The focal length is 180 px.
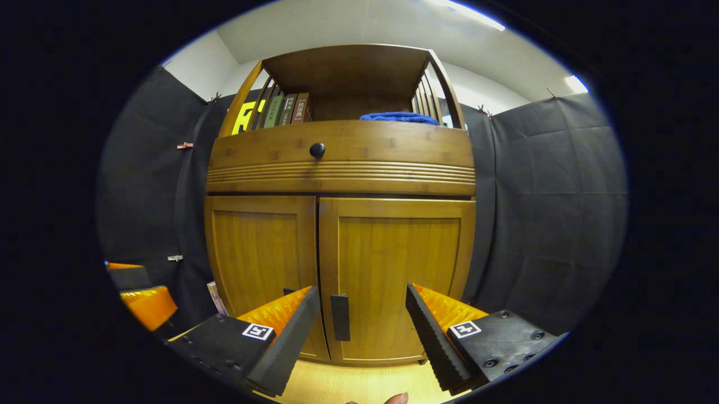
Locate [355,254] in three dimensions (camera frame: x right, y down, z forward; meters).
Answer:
(-0.009, 0.090, 0.286)

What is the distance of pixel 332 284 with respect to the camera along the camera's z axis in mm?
284

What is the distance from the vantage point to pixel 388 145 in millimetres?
294

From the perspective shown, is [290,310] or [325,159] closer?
[290,310]

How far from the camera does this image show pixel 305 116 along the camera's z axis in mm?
576

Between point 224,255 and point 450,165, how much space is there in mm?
493

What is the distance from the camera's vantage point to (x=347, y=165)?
0.292 meters

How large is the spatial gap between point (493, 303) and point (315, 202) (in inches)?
48.13

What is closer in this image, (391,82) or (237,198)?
(237,198)

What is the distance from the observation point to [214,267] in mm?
285

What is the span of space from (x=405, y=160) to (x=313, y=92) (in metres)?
0.726

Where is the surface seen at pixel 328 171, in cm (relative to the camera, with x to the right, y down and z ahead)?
(-5.3, -6.5, 29.2)

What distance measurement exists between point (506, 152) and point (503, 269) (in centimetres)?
84.9

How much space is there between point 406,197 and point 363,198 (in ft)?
0.233

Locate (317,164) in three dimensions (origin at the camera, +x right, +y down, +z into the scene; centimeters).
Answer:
(-7.5, -8.2, 29.4)

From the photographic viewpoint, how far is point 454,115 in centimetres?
32.3

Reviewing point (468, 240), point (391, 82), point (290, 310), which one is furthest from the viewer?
point (391, 82)

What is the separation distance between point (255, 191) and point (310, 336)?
14.37 inches

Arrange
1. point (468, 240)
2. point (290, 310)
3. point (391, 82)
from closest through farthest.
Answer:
1. point (290, 310)
2. point (468, 240)
3. point (391, 82)

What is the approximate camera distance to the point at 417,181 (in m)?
0.287

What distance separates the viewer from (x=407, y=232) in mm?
284

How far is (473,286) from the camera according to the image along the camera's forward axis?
34.46 inches
